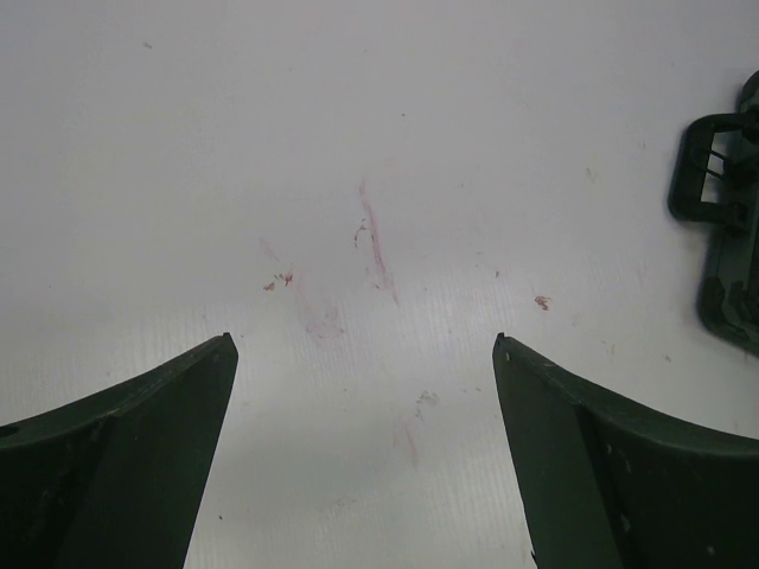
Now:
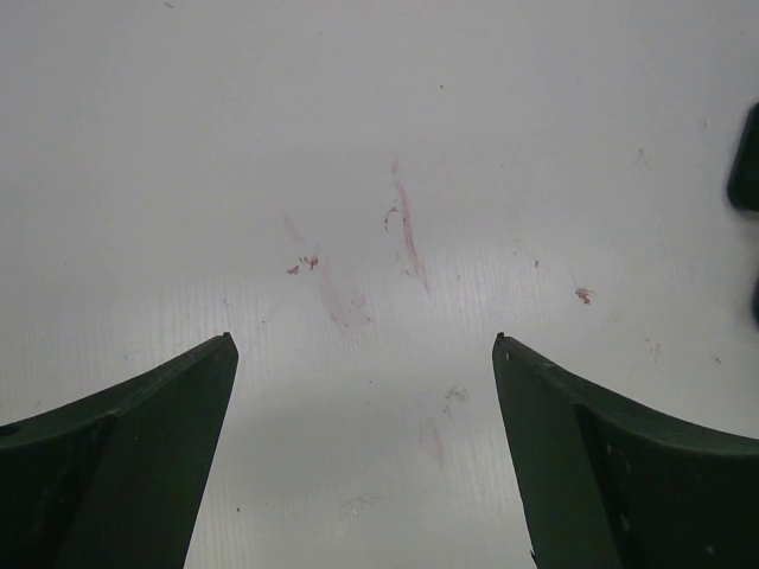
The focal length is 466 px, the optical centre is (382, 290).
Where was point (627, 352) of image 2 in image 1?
[585, 354]
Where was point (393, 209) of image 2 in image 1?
[361, 227]
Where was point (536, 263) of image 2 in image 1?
[497, 274]
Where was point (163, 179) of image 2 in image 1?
[143, 204]
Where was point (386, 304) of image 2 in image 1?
[357, 315]
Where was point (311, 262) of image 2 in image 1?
[286, 279]
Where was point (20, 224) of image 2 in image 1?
[5, 250]
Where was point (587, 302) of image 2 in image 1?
[546, 309]
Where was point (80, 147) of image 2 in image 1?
[63, 176]
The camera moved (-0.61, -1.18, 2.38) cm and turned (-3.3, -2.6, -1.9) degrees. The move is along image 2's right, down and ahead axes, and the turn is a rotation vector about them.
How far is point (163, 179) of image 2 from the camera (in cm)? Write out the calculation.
In image 1: (143, 204)
Lens distortion: small
With the camera's turn undone = (143, 204) rotated by (3.3, 2.6, 1.9) degrees = (170, 171)
Parallax in y = 171 - 179 = -8 px, too small to triangulate
Depth by eye ≈ 34.0 cm
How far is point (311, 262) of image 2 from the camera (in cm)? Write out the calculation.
In image 1: (286, 279)
Lens distortion: small
With the camera's turn undone = (286, 279) rotated by (3.3, 2.6, 1.9) degrees = (308, 249)
Parallax in y = 249 - 262 = -13 px
Pixels from centre = 249 - 290 = -41 px
Depth = (focal length · move down - pixels from centre · move ahead) / parallax = (466 · (-1.18) - (-41) · 2.38) / (-13) = (-549.88 - (-97.58)) / (-13) = -452.3 / (-13) = 34.8 cm
